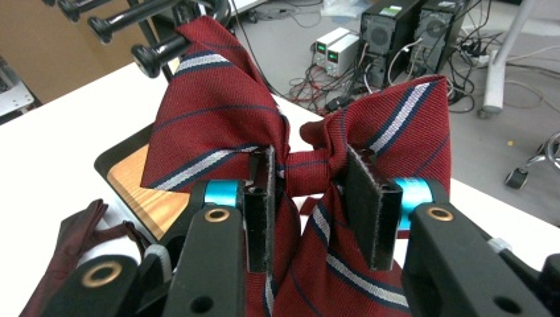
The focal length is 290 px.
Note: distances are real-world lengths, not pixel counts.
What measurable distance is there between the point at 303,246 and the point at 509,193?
1212mm

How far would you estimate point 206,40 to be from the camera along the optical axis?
0.325ft

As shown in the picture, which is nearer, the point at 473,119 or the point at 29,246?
the point at 29,246

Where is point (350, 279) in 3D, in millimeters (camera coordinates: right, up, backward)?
(24, -42, -99)

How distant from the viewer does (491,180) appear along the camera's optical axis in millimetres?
1051

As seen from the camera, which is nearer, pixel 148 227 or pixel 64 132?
pixel 148 227

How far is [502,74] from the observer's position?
1.343 metres

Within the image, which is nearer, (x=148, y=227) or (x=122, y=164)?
(x=148, y=227)

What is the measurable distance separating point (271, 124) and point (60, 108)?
1.665ft

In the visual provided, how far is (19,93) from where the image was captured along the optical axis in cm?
156.2

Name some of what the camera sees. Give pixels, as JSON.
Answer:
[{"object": "red striped fabric bow tie", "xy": [297, 159]}]

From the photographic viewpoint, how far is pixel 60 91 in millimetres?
1559

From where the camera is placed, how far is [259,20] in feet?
7.385

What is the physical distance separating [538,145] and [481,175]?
0.301 m

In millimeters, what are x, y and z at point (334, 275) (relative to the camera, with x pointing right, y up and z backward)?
(19, -41, -100)

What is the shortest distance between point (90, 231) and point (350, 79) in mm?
1457

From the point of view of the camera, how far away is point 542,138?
3.809ft

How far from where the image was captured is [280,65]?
69.51 inches
